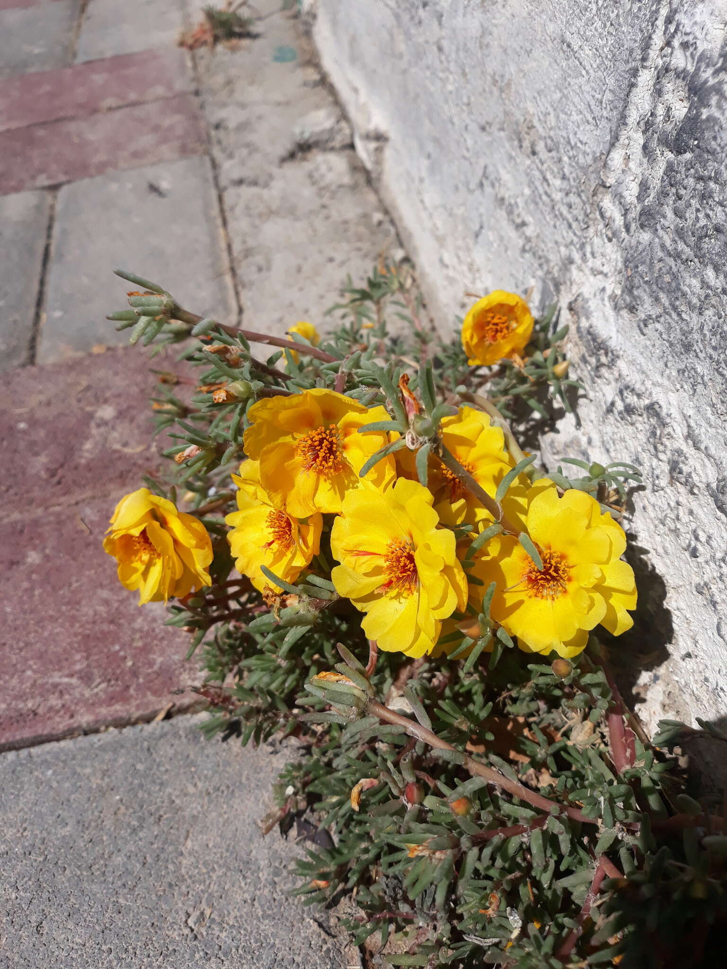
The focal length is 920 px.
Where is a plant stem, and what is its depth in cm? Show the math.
Location: (475, 763)
Edge pixels: (367, 703), (593, 823)
Apparent size = sqrt((593 - 367)^2 + (823 - 703)^2) = 256 px
True size: about 8.0 cm
Depth = focal length * true size / apparent size = 920 * 8.0 / 256 = 28.8 cm
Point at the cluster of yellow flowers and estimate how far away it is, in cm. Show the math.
Location: (396, 523)
Edge pixels: (129, 496), (625, 542)
Apparent size = sqrt((625 - 129)^2 + (542 - 496)^2) = 498 px
True size: about 15.7 cm
Depth = focal length * true size / apparent size = 920 * 15.7 / 498 = 29.0 cm
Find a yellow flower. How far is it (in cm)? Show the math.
Location: (396, 565)
Edge pixels: (371, 488), (421, 654)
Apparent size = sqrt((421 - 371)^2 + (654 - 488)^2) = 173 px
True size: about 5.3 cm
Depth = focal length * true size / apparent size = 920 * 5.3 / 173 = 28.2 cm
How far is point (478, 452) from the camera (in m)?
0.301
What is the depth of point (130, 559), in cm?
31.2
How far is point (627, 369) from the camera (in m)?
0.310
